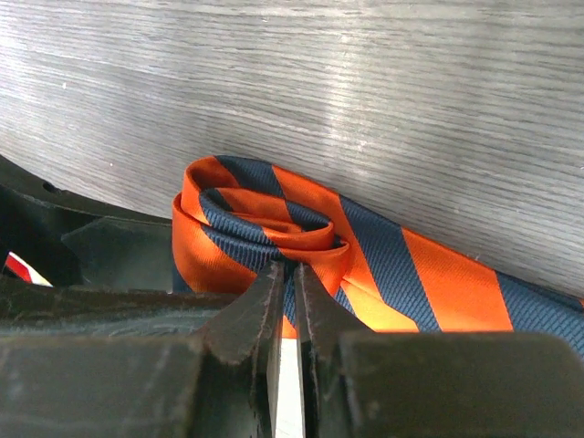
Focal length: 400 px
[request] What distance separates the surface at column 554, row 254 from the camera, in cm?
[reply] 11.6 centimetres from the camera.
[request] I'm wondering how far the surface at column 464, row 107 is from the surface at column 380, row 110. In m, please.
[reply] Approximately 0.025 metres.
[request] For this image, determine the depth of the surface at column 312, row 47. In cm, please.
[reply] Estimated at 12.7 centimetres.
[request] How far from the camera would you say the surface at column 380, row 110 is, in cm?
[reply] About 12.5 centimetres from the camera.
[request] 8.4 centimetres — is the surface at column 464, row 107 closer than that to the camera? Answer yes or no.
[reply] no
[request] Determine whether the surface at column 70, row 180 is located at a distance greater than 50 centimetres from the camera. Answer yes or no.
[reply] no
